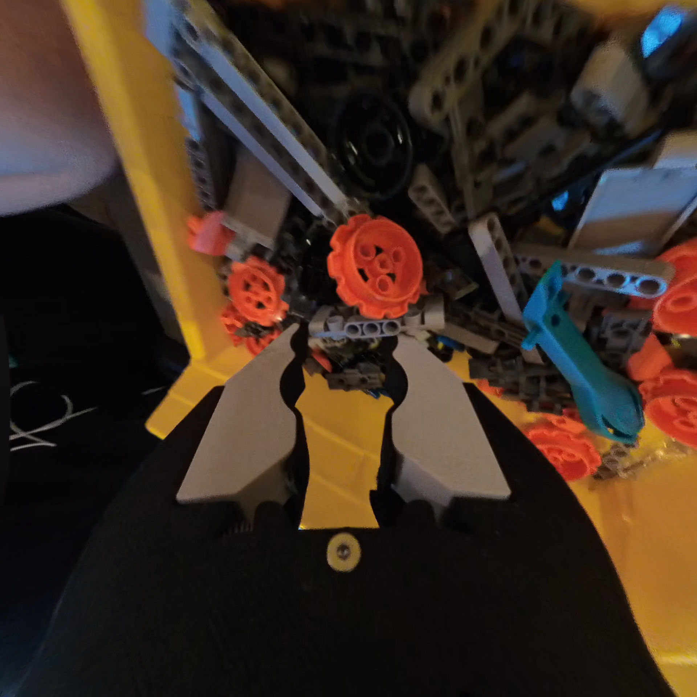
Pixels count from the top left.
Input: the black wheel at (x=371, y=145) vs the grey holed beam at (x=371, y=328), which is further away
Answer in a sentence.
Output: It would be the grey holed beam.
Input: Point (x=351, y=60) to the yellow bin at (x=143, y=151), how far (mm)? Tell me briefly.
Output: About 95 mm.
Input: between point (x=566, y=254) and point (x=567, y=79) which is further from camera
Answer in a sentence.
Output: That would be point (x=566, y=254).
